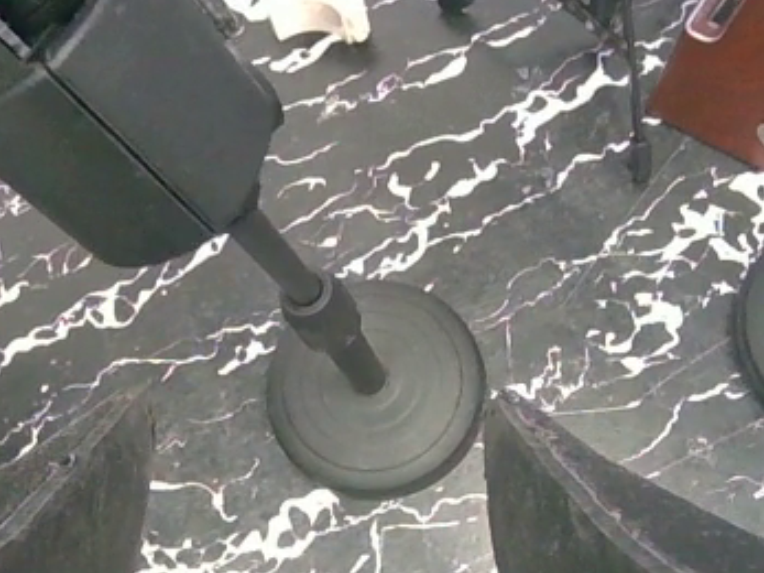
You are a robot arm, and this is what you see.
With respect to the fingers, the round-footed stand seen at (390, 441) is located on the right.
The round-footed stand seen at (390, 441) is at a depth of 42.5 centimeters.
